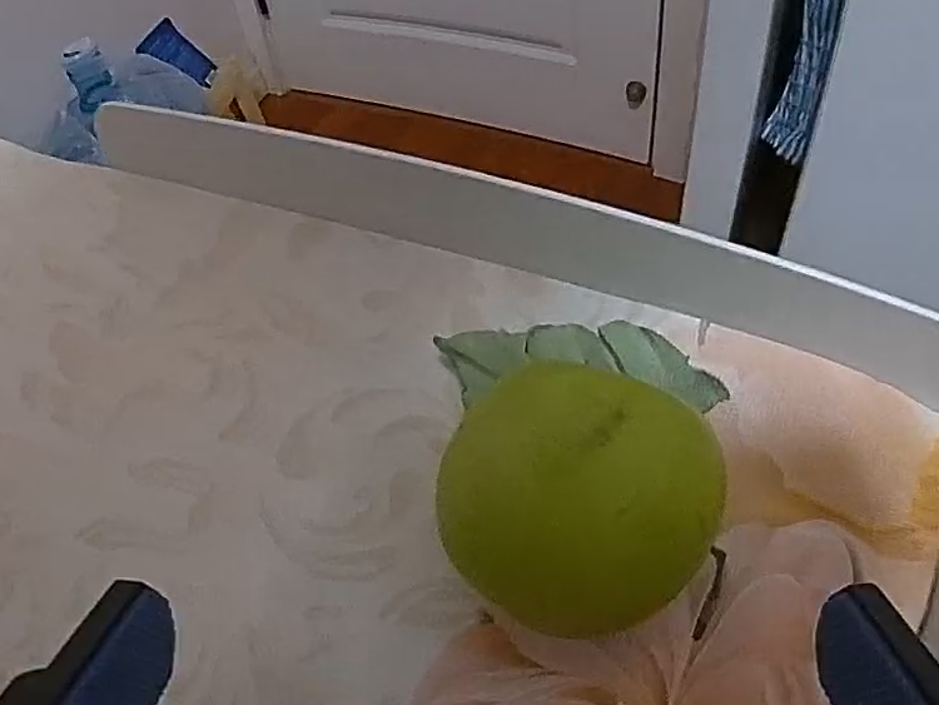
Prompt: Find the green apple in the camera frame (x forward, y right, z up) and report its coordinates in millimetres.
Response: (118, 14, -19)

